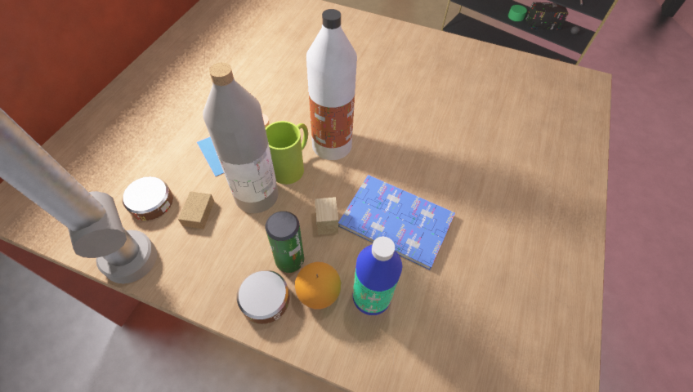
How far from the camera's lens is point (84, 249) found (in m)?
0.59

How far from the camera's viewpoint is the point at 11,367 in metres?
1.26

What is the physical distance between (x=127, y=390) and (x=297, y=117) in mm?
1013

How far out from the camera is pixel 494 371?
25.07 inches

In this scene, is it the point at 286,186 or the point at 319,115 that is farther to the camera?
the point at 286,186

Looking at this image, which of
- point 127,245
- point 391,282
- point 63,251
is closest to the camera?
point 391,282

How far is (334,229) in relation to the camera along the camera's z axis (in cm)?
75.1

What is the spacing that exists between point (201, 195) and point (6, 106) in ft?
1.35

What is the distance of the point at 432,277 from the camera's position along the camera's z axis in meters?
0.72

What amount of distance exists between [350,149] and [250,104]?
0.32 metres

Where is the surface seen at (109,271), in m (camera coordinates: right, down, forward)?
(-0.398, 0.127, 0.674)

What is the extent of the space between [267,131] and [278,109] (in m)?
0.19

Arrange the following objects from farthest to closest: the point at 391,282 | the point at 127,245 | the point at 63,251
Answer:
the point at 63,251 > the point at 127,245 > the point at 391,282

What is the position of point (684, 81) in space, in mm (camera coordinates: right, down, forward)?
(1787, -607, 2115)

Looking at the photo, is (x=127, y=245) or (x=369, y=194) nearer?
(x=127, y=245)

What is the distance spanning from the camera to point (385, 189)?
2.652ft

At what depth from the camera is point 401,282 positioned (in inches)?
28.10

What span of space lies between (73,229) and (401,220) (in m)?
0.53

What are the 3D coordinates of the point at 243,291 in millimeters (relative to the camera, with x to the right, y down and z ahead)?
(-170, 157, 661)

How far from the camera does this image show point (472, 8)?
1.68 m

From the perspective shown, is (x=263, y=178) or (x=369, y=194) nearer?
(x=263, y=178)

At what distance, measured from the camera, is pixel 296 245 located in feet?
2.11

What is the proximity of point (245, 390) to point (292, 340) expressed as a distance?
733 millimetres
